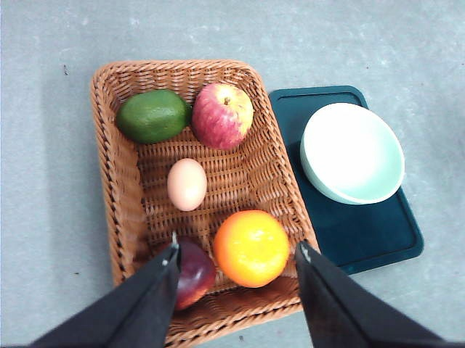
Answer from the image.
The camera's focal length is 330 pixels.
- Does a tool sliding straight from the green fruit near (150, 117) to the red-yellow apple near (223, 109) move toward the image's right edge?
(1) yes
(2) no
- (1)
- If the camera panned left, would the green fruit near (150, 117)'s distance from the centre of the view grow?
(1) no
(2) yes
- (1)
